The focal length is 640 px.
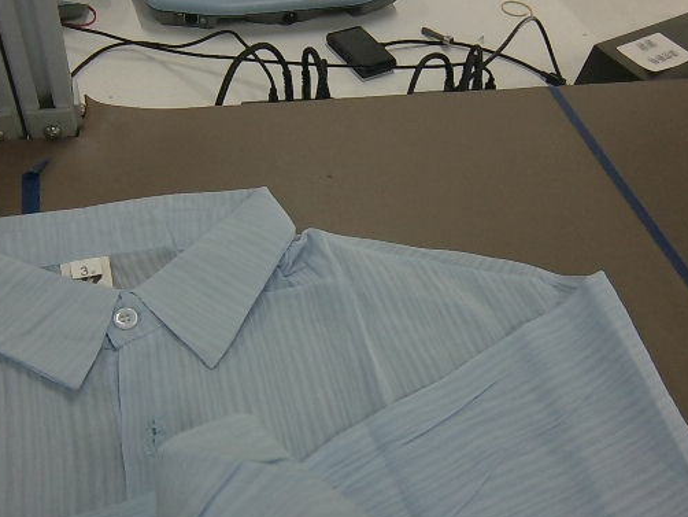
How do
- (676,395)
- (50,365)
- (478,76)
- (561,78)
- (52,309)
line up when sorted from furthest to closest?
(561,78)
(478,76)
(676,395)
(52,309)
(50,365)

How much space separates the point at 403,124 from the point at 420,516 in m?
0.29

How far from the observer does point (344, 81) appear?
673mm

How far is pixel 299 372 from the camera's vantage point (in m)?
0.33

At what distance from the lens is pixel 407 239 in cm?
40.5

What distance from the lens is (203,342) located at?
1.085ft

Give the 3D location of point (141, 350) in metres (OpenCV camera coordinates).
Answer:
(-0.103, 0.047, 0.323)

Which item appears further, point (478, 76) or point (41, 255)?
point (478, 76)

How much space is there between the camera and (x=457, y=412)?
329 mm

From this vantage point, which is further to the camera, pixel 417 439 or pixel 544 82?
pixel 544 82

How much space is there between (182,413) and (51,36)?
0.22 meters

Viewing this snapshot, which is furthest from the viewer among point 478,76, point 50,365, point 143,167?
point 478,76

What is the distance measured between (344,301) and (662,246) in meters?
0.23

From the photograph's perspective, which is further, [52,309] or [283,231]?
[283,231]

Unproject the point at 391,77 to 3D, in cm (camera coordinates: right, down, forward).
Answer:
(5.1, -19.4, 68.9)

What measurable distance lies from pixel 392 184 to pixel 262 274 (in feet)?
0.41

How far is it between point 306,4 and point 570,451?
0.56 meters

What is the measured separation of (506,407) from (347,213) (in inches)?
6.13

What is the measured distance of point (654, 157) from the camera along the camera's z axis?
1.648ft

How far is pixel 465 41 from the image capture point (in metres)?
0.77

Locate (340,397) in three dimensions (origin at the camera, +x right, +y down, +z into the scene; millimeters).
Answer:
(-2, 71, 326)

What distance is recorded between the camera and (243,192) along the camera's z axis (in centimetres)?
40.0

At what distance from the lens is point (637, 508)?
1.006 ft
